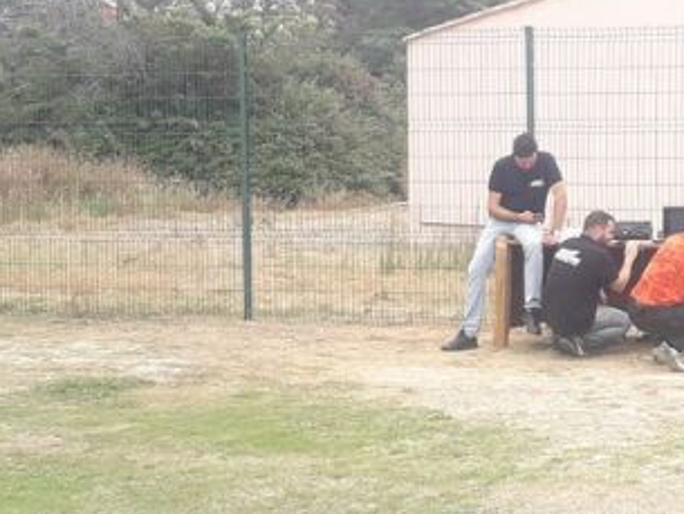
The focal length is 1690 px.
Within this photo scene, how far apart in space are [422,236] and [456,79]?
481 cm

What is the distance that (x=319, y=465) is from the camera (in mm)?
8057

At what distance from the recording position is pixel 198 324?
13.5 metres

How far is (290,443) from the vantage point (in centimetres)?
860

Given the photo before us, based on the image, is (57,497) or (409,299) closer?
(57,497)

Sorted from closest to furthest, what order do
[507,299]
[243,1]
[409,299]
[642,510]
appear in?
[642,510] → [507,299] → [409,299] → [243,1]

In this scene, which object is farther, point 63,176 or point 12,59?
point 12,59

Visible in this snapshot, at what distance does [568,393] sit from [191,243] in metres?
7.29

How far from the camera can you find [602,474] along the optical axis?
25.0ft

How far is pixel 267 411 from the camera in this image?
31.3 ft

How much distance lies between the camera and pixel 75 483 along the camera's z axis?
7.89 meters

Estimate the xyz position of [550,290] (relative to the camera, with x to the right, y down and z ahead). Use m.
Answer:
(1.38, 0.23, 11.16)

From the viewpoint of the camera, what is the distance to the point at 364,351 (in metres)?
11.9

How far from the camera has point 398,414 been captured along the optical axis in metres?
9.30

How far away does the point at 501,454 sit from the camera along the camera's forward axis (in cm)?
814

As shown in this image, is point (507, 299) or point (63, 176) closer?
point (507, 299)

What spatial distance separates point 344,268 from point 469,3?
26.9 m

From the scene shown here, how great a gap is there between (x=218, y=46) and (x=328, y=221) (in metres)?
12.2

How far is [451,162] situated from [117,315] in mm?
8561

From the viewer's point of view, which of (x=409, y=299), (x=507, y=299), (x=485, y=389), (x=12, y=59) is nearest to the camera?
(x=485, y=389)

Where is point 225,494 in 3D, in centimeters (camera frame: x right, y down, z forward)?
(-49, 102, 753)

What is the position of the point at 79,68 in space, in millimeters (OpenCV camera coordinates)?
(-3332, -2443, 22486)

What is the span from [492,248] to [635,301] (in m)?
1.30
